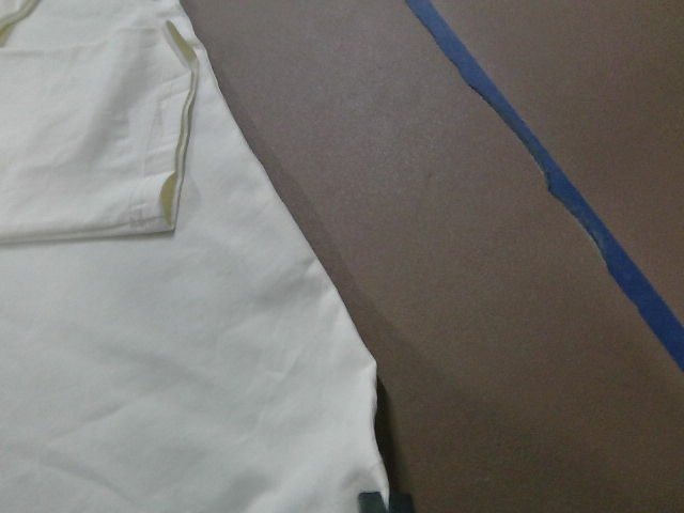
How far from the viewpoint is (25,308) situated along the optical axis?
0.25 metres

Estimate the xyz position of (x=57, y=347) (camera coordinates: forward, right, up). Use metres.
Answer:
(0.241, -0.140, -0.045)

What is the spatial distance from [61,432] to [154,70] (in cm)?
19.1

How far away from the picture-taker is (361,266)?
0.22 meters

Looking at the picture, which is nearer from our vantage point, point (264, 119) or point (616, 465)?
point (616, 465)

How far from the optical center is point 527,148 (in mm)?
219

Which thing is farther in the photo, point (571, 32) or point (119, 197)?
point (119, 197)

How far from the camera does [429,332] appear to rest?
206mm

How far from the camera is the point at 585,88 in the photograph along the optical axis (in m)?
0.22

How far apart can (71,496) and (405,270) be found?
0.18 metres

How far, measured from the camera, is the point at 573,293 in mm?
198

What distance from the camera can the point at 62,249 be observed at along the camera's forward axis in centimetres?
25.6

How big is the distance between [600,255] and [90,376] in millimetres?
232

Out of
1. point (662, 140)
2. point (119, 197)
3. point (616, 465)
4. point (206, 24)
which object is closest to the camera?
point (616, 465)

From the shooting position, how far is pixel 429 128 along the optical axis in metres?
0.23

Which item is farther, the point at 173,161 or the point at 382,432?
the point at 173,161

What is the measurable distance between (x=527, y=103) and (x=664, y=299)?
10.1 centimetres

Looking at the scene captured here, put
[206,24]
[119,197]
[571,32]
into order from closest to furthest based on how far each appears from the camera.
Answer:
[571,32] < [119,197] < [206,24]

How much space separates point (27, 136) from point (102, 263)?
0.321 feet

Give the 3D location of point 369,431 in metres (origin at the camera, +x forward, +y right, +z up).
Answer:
(0.192, 0.010, -0.068)

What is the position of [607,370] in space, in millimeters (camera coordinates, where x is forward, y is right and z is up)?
(187, 100, -44)

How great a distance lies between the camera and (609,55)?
22.3 centimetres

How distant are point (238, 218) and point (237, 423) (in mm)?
93
